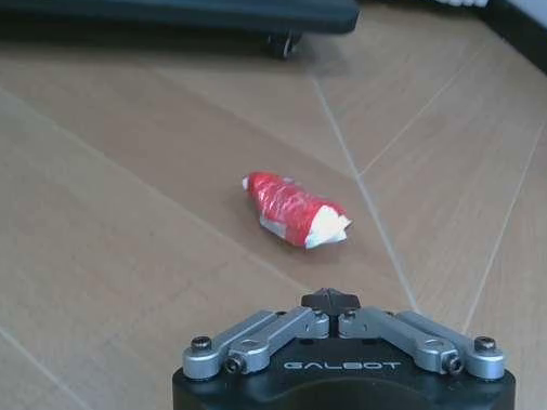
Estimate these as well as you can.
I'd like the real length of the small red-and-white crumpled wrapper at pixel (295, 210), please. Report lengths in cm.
9.7

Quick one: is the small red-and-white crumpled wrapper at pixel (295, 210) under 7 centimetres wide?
yes

